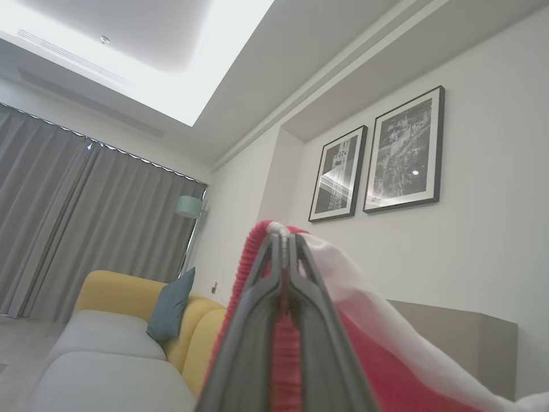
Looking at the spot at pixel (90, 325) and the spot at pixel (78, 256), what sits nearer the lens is the spot at pixel (90, 325).
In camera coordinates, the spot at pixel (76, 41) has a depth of 8.2ft.
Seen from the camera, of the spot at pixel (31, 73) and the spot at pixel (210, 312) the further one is the spot at pixel (31, 73).
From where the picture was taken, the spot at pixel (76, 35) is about 8.0ft away.
